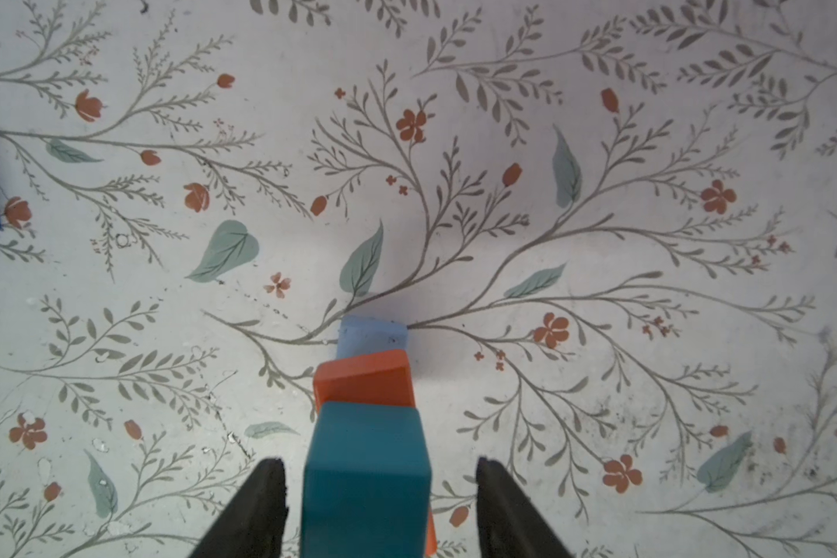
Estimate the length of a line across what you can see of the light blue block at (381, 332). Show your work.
True size ≈ 3.0 cm
Edge pixels: (338, 338), (407, 329)
Size in pixels = √((407 − 338)² + (338 − 329)²) = 70 px
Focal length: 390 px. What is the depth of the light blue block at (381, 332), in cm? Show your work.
Depth = focal length × true size ÷ size in pixels = 390 × 3.0 ÷ 70 = 16.7 cm
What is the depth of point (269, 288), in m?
0.174
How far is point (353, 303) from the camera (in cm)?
17.6
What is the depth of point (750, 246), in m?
0.176
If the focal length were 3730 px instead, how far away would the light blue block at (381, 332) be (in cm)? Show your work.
Depth = focal length × true size ÷ size in pixels = 3730 × 3.0 ÷ 70 = 159.9 cm
